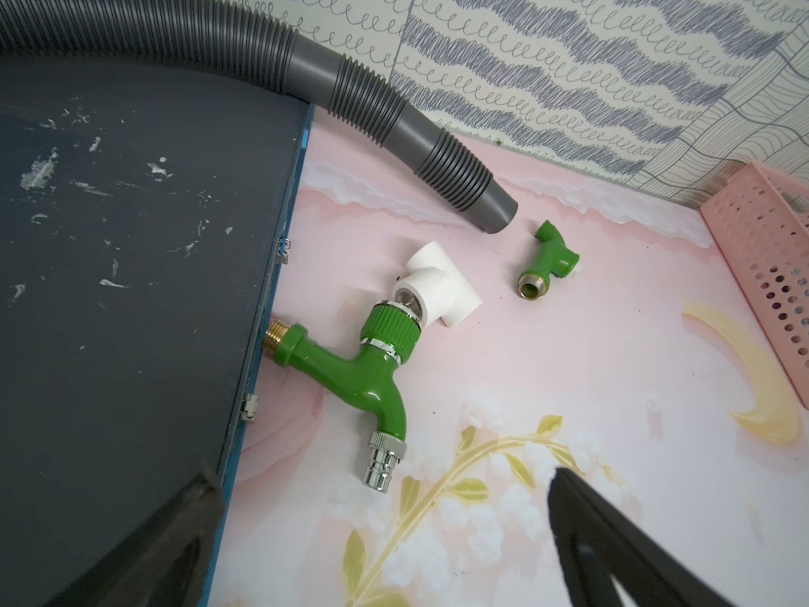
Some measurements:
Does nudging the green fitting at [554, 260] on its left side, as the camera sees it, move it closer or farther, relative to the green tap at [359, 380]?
Farther
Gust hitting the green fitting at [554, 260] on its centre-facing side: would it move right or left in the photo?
Right
